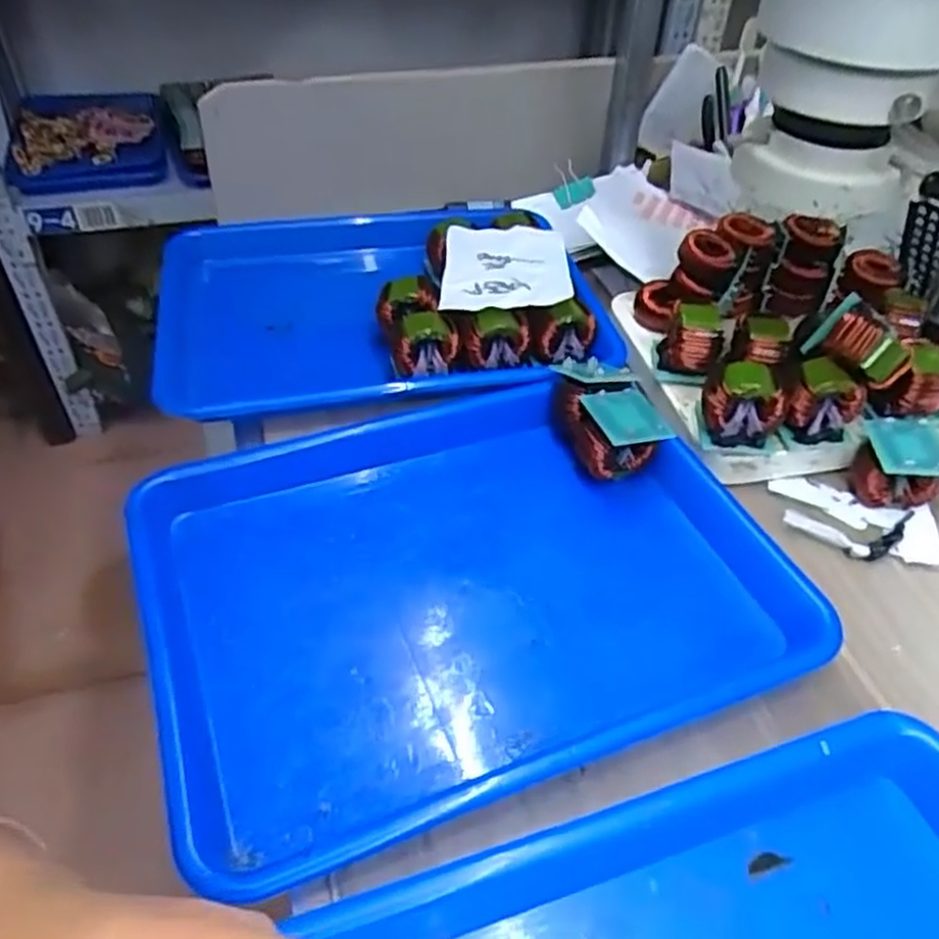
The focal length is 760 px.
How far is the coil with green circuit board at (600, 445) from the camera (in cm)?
49.3
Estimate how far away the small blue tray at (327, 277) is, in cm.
61.7
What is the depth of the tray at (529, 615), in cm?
42.2
